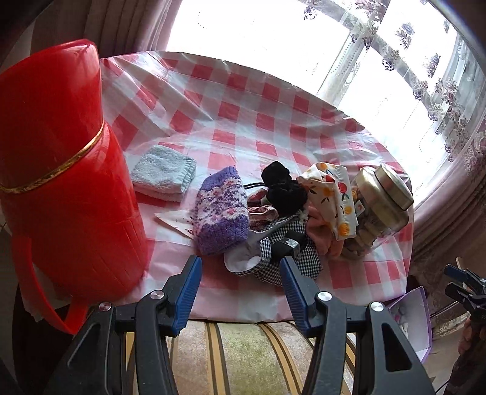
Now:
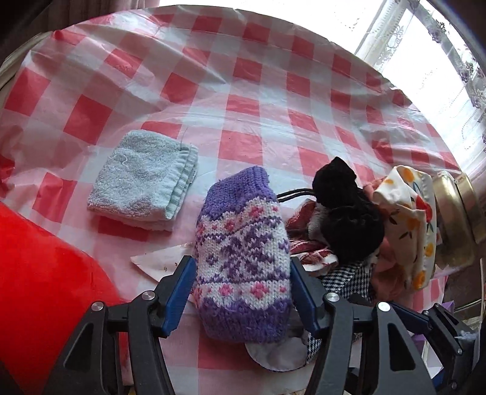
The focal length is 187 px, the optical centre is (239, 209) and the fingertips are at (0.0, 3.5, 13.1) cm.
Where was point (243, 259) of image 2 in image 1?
[223, 203]
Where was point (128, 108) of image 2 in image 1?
[148, 131]
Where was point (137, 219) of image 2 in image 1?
[162, 191]
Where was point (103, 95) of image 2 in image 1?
[133, 118]
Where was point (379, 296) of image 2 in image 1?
[318, 246]
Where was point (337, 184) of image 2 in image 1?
[275, 174]
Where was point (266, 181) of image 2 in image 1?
[236, 172]
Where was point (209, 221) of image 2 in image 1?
[205, 192]
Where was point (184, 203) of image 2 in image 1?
[187, 189]
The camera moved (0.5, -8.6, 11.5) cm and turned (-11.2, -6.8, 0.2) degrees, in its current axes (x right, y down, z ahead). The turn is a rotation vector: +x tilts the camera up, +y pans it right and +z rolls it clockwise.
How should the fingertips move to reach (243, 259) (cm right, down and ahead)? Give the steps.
Match in image 1: (223, 203)
Lens distortion: small
Corrected for the turn = (223, 203) rotated by (11.2, 6.8, -0.2) degrees = (245, 166)
Shift in y = 166 - 259 = -93 px
Pixels from centre = 166 - 209 = -43 px
Depth = (focal length * move down - pixels from centre * move ahead) / shift = (187 * (-8.6) - (-43) * 11.5) / (-93) = (-1608.2 - (-494.5)) / (-93) = -1113.7 / (-93) = 12.0 cm
Right of the camera = (x - centre x) * depth / focal length = (243 - 239) * 12.0 / 187 = 0.3 cm
Down from the camera = (y - centre y) * depth / focal length = (259 - 209) * 12.0 / 187 = 3.2 cm
From the fingertips = (right, down, depth) - fingertips = (0.3, 3.2, 12.0) - (0.0, 3.5, 13.1) = (0.3, -0.3, -1.1) cm
Between the fingers? yes
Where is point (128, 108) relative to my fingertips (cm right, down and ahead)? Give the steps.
Match in image 1: (148, 131)
Lens distortion: too large to triangulate
Depth by eye: about 20.2 cm
Right of the camera: about -15.7 cm
Down from the camera: about -14.3 cm
From the fingertips = (right, down, depth) - fingertips = (-15.7, -14.3, 20.2) - (0.0, 3.5, 13.1) = (-15.7, -17.8, 7.1) cm
Between the fingers? no
